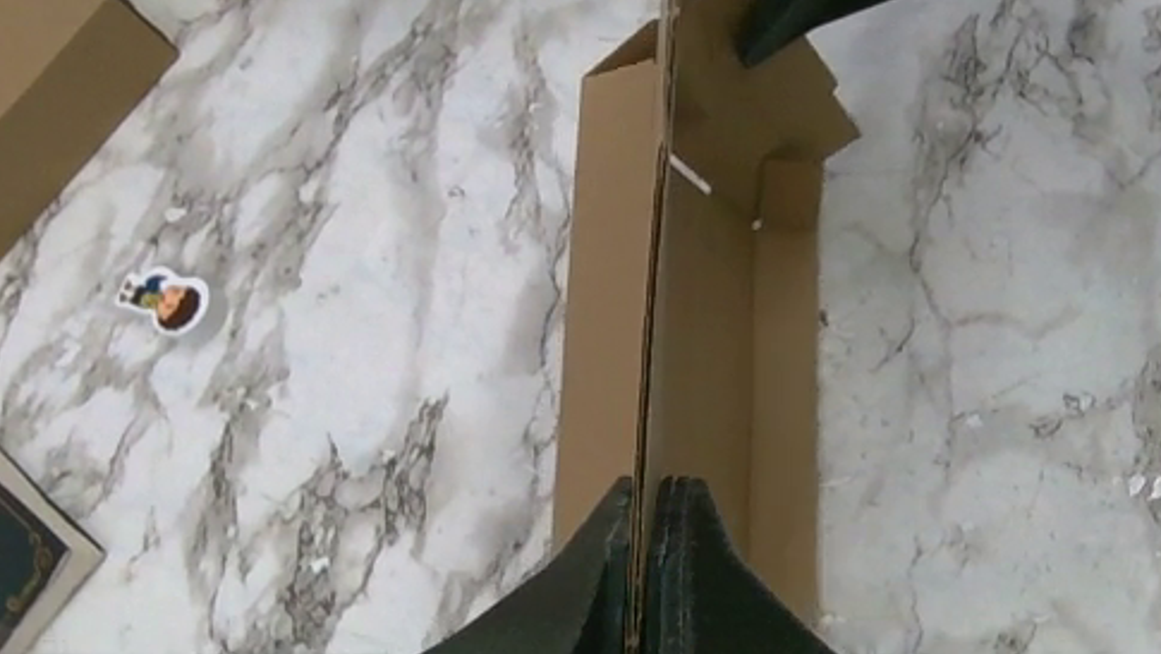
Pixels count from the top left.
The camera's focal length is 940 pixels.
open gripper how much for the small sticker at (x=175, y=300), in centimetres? roughly 2.8 centimetres
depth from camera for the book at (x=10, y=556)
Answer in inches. Its depth is about 16.4 inches.
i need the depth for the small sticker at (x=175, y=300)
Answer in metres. 0.444 metres from the camera.
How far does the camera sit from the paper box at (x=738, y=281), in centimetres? It's about 39.3 centimetres away.
